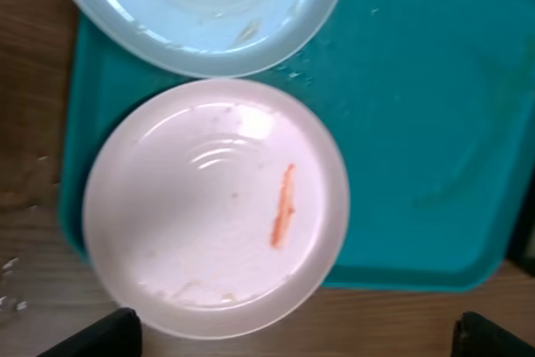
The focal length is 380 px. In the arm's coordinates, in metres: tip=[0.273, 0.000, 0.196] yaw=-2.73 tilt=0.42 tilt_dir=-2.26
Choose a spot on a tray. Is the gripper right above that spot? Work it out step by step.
Tray: pixel (429, 70)
Spot straight below the gripper: (196, 174)
Error right in the image ≈ 0.202 m
Error up in the image ≈ 0.075 m
Image right, in the arm's axes = (cos(yaw), sin(yaw)) = (cos(-2.73), sin(-2.73)) = (-0.916, -0.400)
Image up, in the arm's axes = (-sin(yaw), cos(yaw)) = (0.400, -0.916)
Move = error right · image right + error up · image up = 0.202 · (-0.916, -0.400) + 0.075 · (0.400, -0.916) = (-0.155, -0.150) m
Target = tip + move = (0.273, 0.000) + (-0.155, -0.150) = (0.118, -0.150) m
Length of the move = √((-0.155)² + (-0.150)²) = 0.216 m
Lined up (within 0.02 m)? 0.216 ≥ 0.02, so no
